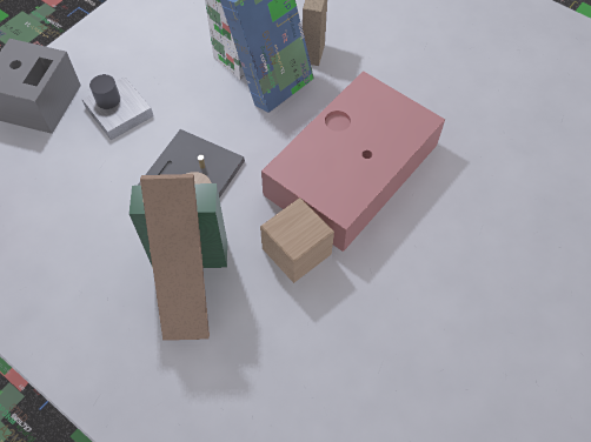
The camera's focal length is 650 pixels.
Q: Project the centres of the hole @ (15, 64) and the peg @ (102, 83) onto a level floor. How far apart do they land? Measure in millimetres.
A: 103 millimeters
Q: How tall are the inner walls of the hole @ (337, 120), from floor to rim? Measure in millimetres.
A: 7 millimeters
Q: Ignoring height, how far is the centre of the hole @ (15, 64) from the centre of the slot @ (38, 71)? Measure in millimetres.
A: 31 millimeters
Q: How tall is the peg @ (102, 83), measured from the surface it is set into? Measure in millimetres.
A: 29 millimeters
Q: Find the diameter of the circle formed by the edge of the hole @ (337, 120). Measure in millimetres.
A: 30 millimeters
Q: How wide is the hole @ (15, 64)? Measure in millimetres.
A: 14 millimeters
